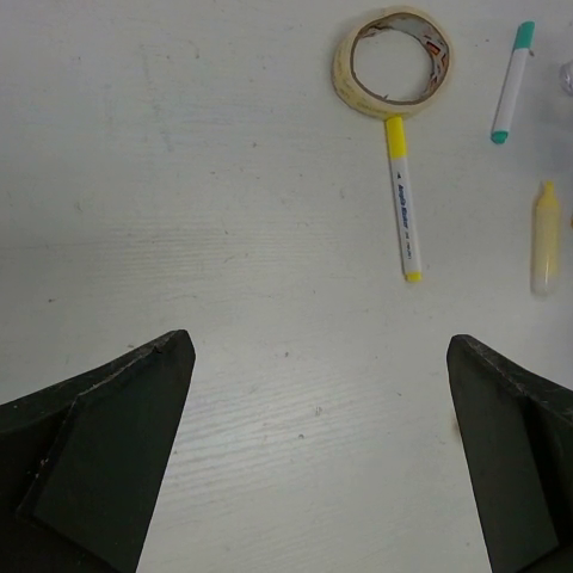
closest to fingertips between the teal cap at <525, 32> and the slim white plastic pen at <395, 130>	the slim white plastic pen
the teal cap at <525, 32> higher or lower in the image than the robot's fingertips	higher
